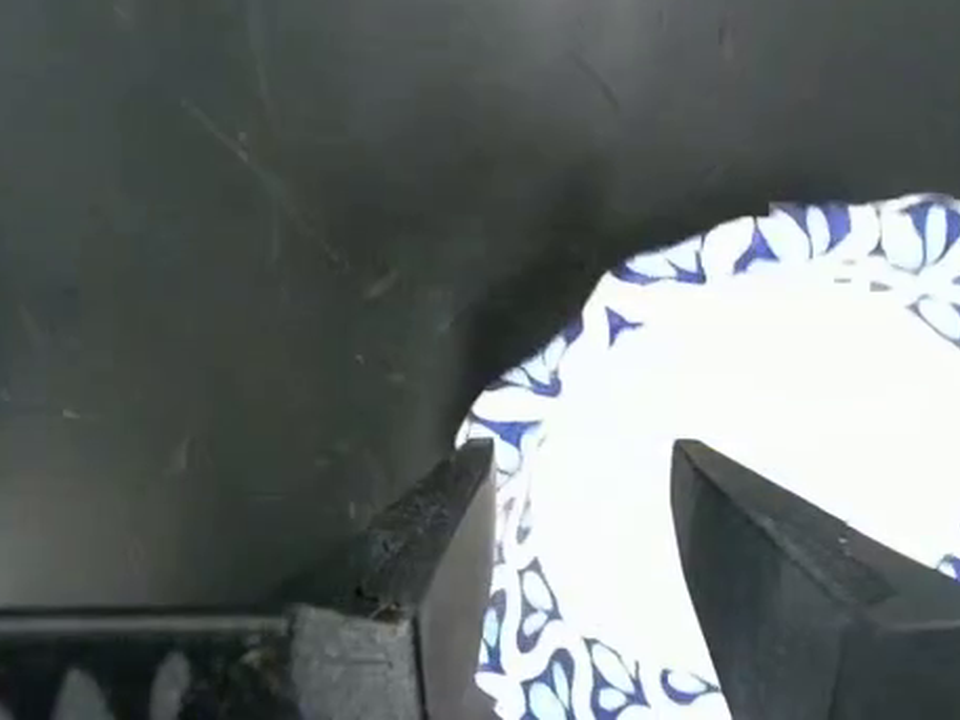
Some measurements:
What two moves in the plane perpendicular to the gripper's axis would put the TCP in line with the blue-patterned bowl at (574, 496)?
Right by 0.3 cm and down by 4.2 cm.
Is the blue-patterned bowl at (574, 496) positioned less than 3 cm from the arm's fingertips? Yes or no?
No.
